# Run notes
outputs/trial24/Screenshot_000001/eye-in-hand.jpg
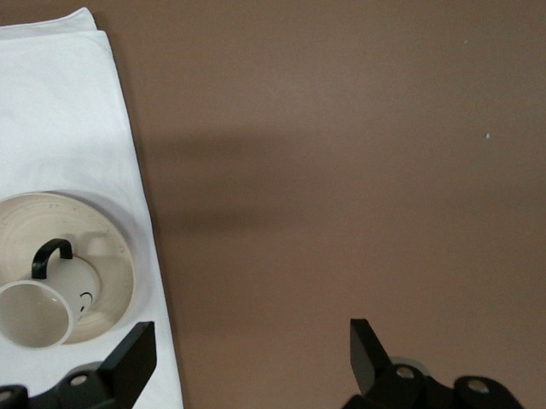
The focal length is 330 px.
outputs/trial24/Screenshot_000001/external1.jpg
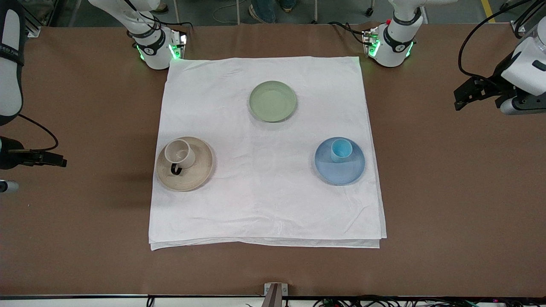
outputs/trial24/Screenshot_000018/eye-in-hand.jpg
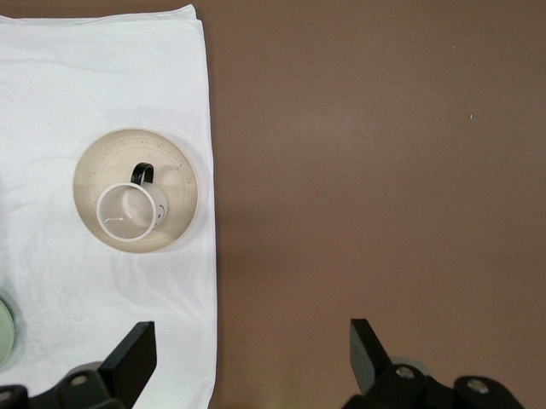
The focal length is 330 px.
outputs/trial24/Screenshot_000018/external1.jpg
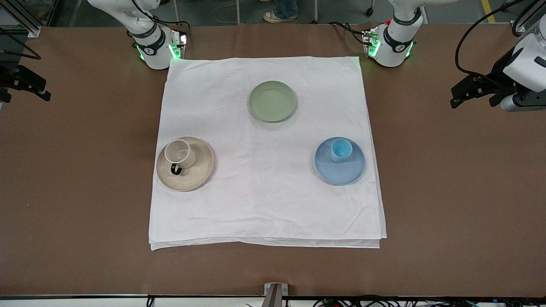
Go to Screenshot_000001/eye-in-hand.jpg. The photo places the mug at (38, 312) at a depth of 45 cm.
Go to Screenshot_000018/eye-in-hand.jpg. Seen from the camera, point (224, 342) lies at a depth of 66 cm.
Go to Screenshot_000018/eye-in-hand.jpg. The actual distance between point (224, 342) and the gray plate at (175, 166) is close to 36 cm.
